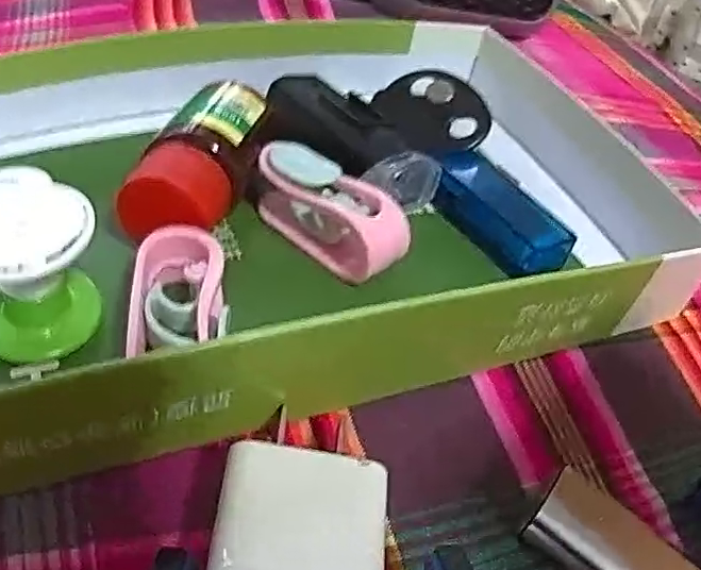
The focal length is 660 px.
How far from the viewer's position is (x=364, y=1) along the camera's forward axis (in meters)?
0.364

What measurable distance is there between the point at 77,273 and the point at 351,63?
0.145m

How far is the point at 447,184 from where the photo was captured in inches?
8.36

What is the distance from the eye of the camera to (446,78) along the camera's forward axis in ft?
0.804

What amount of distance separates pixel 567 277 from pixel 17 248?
0.414 feet

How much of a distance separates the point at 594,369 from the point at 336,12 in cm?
24.9

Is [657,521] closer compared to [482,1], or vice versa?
[657,521]

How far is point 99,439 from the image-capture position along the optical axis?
0.400ft

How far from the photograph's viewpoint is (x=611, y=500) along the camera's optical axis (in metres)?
0.139

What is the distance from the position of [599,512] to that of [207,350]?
0.094m

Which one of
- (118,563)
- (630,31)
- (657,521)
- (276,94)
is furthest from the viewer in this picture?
(630,31)

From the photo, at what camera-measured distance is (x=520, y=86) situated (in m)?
0.262

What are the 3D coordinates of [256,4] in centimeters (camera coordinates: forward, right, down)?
(33.4, -4.8, -15.5)

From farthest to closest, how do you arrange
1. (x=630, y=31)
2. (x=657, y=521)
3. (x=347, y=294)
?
(x=630, y=31), (x=347, y=294), (x=657, y=521)

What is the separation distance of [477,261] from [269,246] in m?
0.065

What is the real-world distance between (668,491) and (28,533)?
16.0cm

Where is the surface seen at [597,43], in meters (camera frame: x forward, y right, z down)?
(0.423, 0.174, -0.177)

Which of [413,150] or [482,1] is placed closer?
[413,150]

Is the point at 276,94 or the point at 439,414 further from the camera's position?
the point at 276,94

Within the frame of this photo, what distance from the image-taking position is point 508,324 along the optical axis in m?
0.158

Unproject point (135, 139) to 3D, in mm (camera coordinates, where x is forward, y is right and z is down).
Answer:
(220, -74, -53)

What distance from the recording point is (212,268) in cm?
15.4

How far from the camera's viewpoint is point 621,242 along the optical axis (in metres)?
0.226
